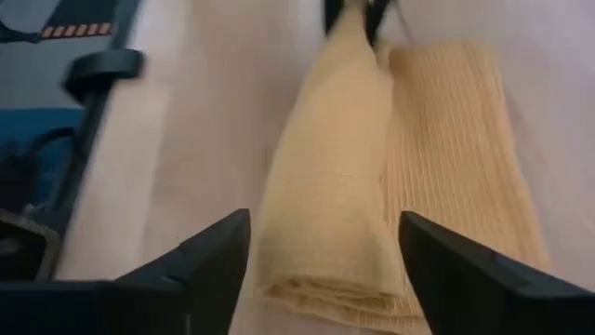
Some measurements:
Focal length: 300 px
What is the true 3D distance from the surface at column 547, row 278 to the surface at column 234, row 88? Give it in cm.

roughly 19.5 cm

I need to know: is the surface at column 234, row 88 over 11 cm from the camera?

Yes

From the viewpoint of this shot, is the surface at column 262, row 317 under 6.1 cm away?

No

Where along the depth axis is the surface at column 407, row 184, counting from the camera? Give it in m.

Its depth is about 0.162 m.

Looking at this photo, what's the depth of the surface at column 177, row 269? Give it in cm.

It's about 6.2 cm away.

